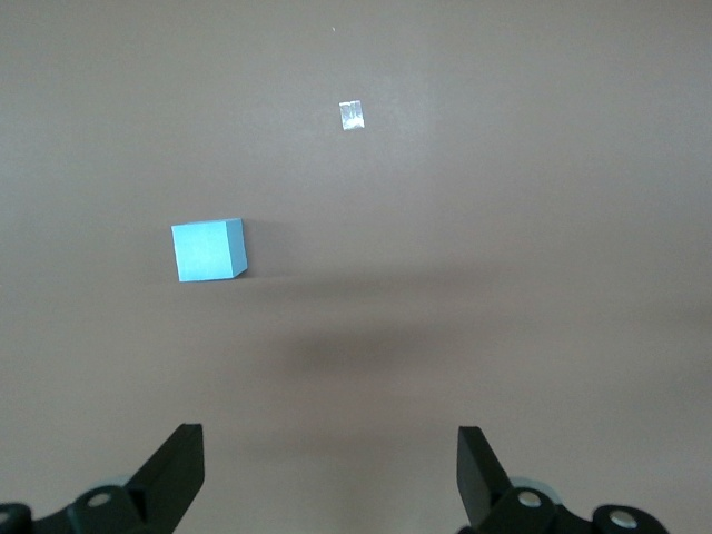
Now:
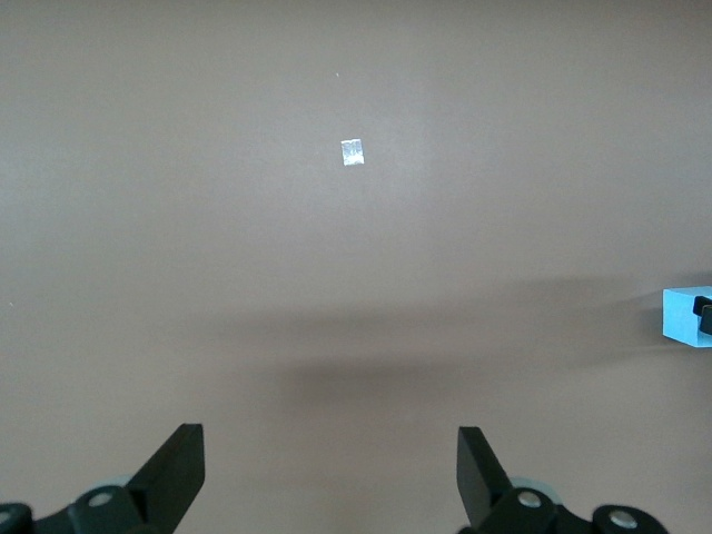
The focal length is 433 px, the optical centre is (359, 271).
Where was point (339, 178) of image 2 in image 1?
[338, 144]
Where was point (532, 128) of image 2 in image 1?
[545, 84]
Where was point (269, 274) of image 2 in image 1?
[267, 247]
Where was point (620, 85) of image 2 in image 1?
[642, 33]
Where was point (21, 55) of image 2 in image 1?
out of view
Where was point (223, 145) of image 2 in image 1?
[212, 110]
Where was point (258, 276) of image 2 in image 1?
[256, 250]
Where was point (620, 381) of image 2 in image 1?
[631, 350]
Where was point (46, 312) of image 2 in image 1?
[36, 292]
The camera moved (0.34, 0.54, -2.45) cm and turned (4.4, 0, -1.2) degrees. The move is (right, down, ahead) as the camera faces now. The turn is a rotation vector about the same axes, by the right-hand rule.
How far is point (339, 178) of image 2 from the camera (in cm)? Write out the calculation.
In image 1: (338, 144)
Lens distortion: small
With the camera's turn undone = (338, 144) rotated by (-4.4, 0, 1.2) degrees = (341, 179)
Shift in x = 341 − 339 = 2 px, too small to triangulate
Depth by eye ≈ 53.1 cm
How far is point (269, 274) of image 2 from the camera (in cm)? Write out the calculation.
In image 1: (267, 247)
Lens distortion: small
With the camera's turn undone = (267, 247) rotated by (-4.4, 0, 1.2) degrees = (267, 278)
Shift in y = 278 − 274 = 4 px, too small to triangulate
Depth by eye ≈ 54.7 cm
